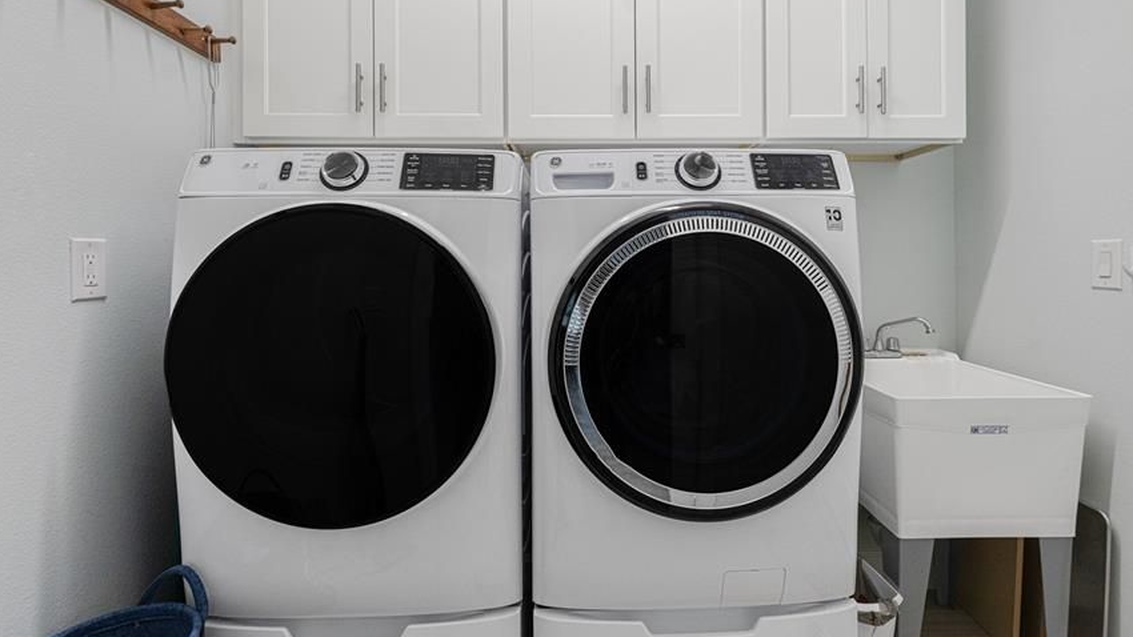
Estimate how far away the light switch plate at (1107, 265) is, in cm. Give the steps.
Edges: (1107, 239), (1107, 290)
Physical span ~ 12.8 cm
Apparent span = 290 - 239 = 51 px
Focal length ~ 710 px
Depth = focal length * physical span / apparent span = 710 * 12.8 / 51 = 178.2 cm
